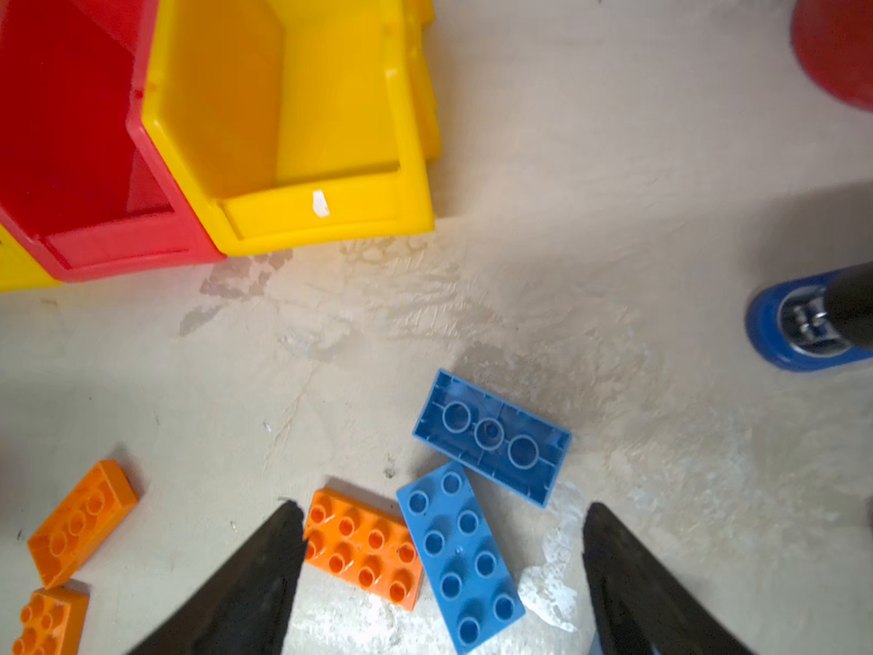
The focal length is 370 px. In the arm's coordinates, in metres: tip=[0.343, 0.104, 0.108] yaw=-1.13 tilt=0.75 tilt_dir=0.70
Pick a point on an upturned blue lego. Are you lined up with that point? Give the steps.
Upturned blue lego: pixel (491, 437)
Spot straight below the gripper: (483, 480)
Offset right in the image ≈ 0.007 m
Offset up in the image ≈ 0.019 m
Image right, in the arm's axes = (cos(yaw), sin(yaw)) = (cos(-1.13), sin(-1.13)) = (0.427, -0.904)
Image up, in the arm's axes = (-sin(yaw), cos(yaw)) = (0.904, 0.427)
Move = offset right × image right + offset up × image up = 0.007 × (0.427, -0.904) + 0.019 × (0.904, 0.427) = (0.020, 0.002) m
Goal = tip + move = (0.343, 0.104) + (0.020, 0.002) = (0.363, 0.106) m
Length of the move = √(0.020² + 0.002²) = 0.02010 m
Lined up (within 0.02 m)? 0.02010 ≥ 0.02, so no
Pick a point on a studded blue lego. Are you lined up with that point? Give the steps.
Studded blue lego: pixel (460, 558)
Spot straight below the gripper: (483, 480)
Offset right in the image ≈ -0.008 m
Offset up in the image ≈ -0.027 m
Image right, in the arm's axes = (cos(yaw), sin(yaw)) = (cos(-1.13), sin(-1.13)) = (0.427, -0.904)
Image up, in the arm's axes = (-sin(yaw), cos(yaw)) = (0.904, 0.427)
Move = offset right × image right + offset up × image up = -0.008 × (0.427, -0.904) + (-0.027) × (0.904, 0.427) = (-0.028, -0.004) m
Goal = tip + move = (0.343, 0.104) + (-0.028, -0.004) = (0.315, 0.100) m
Length of the move = √((-0.028)² + (-0.004)²) = 0.028 m
Lined up (within 0.02 m)? 0.028 ≥ 0.02, so no
